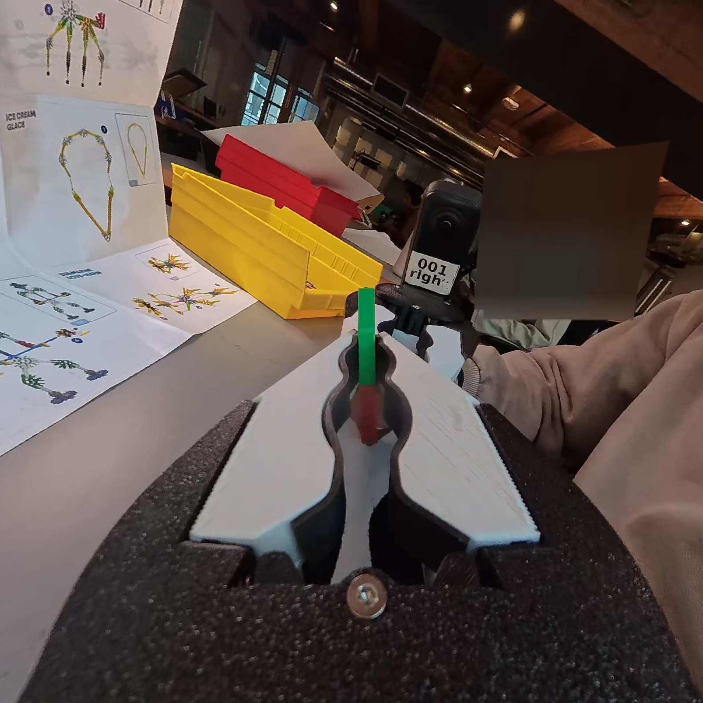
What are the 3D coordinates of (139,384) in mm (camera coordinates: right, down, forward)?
(-155, 26, 270)

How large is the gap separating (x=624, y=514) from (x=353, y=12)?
652.5cm

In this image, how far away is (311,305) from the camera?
49.2cm

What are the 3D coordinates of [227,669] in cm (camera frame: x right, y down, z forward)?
(-1.6, 4.0, 4.3)

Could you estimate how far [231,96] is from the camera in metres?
5.273

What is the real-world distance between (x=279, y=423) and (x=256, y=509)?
0.99 inches

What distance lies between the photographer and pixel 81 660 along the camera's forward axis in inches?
1.90

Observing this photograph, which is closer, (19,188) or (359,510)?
(359,510)

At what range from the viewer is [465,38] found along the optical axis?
3372 millimetres

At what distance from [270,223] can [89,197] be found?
0.372m

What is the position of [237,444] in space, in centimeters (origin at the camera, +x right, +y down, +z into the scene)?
(-2.6, 2.2, 8.4)

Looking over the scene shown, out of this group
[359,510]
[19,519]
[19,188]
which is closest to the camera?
[19,519]

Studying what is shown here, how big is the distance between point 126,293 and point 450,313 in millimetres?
324

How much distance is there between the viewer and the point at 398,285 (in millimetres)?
300

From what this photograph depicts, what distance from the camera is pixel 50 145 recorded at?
0.338 metres

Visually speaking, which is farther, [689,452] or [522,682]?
[689,452]

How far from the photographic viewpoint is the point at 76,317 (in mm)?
309

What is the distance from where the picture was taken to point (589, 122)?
11.469 ft

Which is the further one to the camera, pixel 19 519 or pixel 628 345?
pixel 628 345

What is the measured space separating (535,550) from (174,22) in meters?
0.533

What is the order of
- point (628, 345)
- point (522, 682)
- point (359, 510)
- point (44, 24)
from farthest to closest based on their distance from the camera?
point (628, 345), point (44, 24), point (359, 510), point (522, 682)

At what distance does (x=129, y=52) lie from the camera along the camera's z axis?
0.368 meters

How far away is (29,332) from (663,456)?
494 mm
